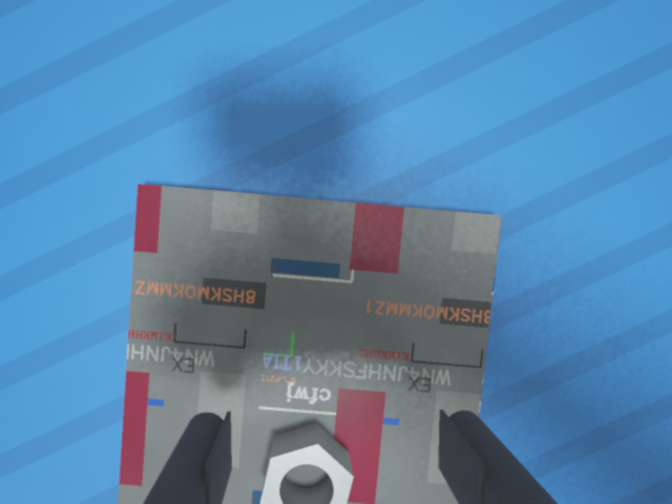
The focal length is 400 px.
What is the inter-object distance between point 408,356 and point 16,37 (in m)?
0.211

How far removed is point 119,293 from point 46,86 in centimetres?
9.2

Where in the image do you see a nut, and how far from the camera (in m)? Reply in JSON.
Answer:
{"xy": [307, 452], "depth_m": 0.152}

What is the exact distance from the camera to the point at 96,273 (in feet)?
0.549

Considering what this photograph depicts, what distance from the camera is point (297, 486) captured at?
170mm

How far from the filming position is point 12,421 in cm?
16.8

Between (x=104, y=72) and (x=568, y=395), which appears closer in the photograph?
(x=104, y=72)

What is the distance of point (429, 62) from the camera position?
17.4 centimetres

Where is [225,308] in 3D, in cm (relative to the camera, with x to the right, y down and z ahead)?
(-4.6, 2.3, 16.3)

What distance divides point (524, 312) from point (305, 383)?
0.330ft

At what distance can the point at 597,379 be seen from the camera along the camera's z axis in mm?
189

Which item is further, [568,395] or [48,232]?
[568,395]

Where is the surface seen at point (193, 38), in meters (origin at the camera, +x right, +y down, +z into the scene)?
(-0.060, -0.090, 0.165)

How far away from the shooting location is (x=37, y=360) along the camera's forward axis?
0.549 feet

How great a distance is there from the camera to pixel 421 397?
17.2 centimetres

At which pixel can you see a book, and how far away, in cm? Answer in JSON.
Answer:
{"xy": [305, 334], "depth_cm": 16.7}

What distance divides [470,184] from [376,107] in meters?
0.052

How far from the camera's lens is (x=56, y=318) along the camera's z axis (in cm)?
16.7

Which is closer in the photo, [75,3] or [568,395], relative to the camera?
[75,3]
